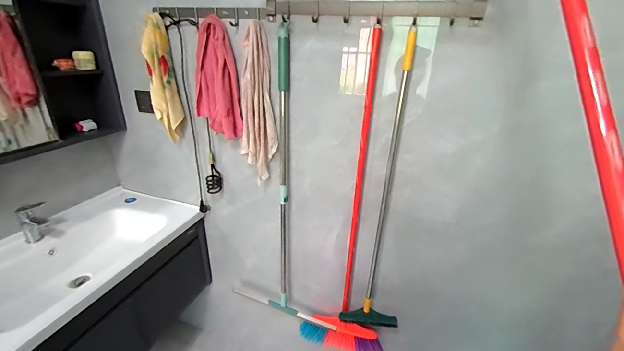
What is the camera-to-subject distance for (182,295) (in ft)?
3.943

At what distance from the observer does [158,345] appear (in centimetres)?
139.1

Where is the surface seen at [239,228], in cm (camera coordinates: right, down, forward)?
(-32.1, 23.2, 127.8)

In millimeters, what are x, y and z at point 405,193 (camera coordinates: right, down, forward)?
(329, 65, 1015)

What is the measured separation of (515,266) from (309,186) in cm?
77.6

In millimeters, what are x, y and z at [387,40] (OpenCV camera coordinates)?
(207, -371, 791)

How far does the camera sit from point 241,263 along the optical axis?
1.335m

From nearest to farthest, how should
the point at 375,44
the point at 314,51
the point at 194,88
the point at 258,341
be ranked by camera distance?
the point at 375,44, the point at 314,51, the point at 194,88, the point at 258,341

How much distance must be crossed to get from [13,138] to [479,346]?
220.8 cm

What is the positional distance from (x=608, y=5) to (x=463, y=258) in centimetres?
83.6

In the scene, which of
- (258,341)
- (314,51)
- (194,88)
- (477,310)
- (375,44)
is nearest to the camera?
(375,44)

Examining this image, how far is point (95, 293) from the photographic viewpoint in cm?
81.6

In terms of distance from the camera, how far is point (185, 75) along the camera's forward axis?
1008 mm

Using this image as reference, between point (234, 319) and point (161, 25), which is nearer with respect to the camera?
point (161, 25)

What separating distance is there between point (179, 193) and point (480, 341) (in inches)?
55.03

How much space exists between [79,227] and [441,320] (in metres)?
1.465

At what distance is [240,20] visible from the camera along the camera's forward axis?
90.2 centimetres

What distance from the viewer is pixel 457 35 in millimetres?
755

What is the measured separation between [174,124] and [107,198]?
0.505 m

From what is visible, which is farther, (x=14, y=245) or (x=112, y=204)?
(x=112, y=204)

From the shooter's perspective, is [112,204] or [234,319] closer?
[112,204]

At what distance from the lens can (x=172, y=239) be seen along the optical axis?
107.7 cm

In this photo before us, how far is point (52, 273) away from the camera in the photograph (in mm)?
984
